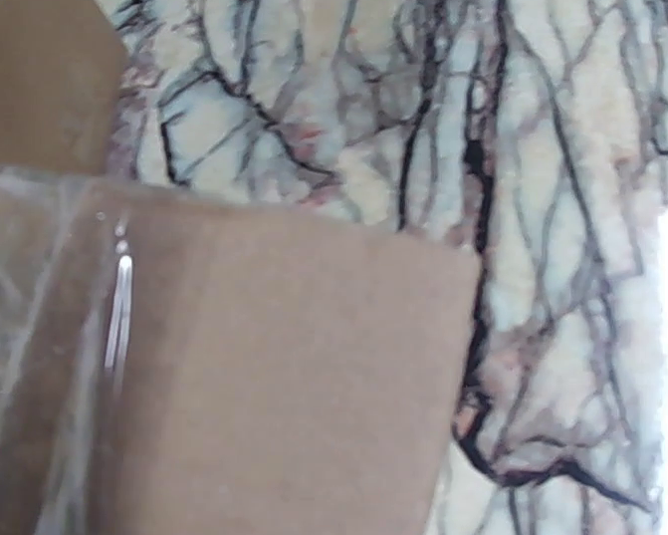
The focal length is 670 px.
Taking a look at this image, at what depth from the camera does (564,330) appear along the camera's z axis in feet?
0.840

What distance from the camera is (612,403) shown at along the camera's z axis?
24.3 centimetres

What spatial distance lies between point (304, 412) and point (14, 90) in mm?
201

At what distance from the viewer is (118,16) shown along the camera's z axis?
0.350 metres

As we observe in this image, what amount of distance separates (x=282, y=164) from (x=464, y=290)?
0.209m

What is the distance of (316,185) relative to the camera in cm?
29.3

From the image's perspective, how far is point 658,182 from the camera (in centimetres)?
27.0

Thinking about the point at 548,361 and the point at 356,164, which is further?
the point at 356,164

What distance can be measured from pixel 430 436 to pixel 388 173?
0.682ft

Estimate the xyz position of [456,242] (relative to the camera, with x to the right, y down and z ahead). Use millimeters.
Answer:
(51, -10, 274)

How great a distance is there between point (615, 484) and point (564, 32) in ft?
0.696

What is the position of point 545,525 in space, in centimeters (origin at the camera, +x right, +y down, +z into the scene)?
(8.3, 9.8, 23.2)

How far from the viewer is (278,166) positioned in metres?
0.299

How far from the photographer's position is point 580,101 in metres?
0.289

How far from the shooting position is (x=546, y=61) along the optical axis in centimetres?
29.8

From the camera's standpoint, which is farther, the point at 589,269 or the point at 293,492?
the point at 589,269

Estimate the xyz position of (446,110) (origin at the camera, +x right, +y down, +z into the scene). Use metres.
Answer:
(0.052, -0.072, 0.297)

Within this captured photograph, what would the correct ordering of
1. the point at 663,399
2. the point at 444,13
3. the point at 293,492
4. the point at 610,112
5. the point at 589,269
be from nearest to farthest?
the point at 293,492, the point at 663,399, the point at 589,269, the point at 610,112, the point at 444,13

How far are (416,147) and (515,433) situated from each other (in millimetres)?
130

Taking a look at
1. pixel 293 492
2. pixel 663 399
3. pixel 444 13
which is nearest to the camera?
pixel 293 492

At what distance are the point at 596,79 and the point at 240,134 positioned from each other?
17.4 cm

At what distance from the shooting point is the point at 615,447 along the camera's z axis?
23.7cm

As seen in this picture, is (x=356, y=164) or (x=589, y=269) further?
(x=356, y=164)
